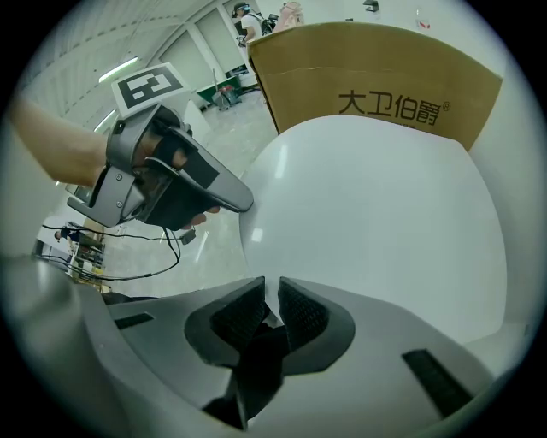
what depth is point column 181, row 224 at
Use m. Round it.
0.13
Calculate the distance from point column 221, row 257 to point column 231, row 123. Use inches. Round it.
71
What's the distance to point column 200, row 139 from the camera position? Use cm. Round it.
162
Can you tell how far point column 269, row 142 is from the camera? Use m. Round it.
1.01
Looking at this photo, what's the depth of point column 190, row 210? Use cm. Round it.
13
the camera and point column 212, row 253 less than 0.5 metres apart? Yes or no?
no
